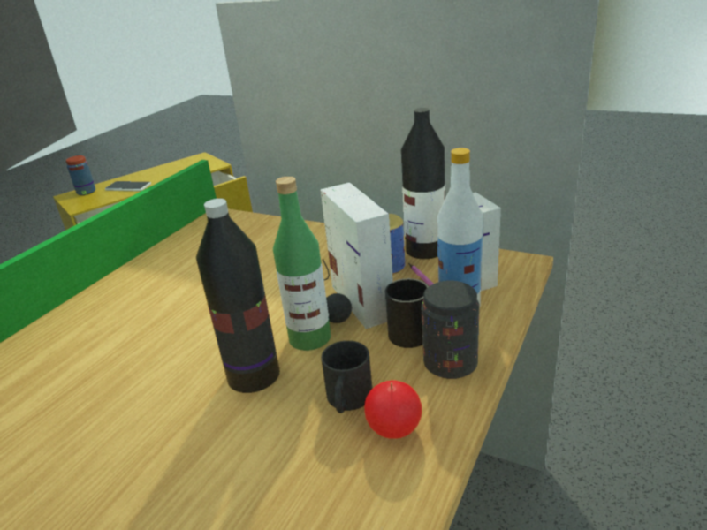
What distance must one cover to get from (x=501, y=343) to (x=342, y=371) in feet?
0.99

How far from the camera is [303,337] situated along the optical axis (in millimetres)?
985

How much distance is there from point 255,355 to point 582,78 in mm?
866

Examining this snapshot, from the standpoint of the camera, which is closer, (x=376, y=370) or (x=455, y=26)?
(x=376, y=370)

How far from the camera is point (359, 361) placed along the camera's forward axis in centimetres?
89.8

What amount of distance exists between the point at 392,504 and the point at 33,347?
29.84 inches

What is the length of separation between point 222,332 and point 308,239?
0.20 m

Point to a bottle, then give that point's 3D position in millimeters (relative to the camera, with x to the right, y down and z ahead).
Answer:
[237,302], at (-168, 54, 832)

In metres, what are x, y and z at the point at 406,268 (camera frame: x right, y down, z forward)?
(0.113, 0.008, 1.210)

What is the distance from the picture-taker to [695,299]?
245.2 cm

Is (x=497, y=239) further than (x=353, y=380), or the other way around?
(x=497, y=239)

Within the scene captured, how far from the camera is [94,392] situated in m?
0.95

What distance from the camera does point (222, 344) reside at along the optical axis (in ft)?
2.89

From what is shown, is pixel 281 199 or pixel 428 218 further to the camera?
pixel 428 218

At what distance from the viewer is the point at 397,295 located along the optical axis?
1.01 meters

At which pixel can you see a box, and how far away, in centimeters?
[358,251], 95.9 centimeters

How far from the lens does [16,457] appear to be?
839mm

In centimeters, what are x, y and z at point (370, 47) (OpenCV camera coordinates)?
(4.1, -51.5, 135.8)

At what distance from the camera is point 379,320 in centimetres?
104.1

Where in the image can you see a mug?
[347,380]
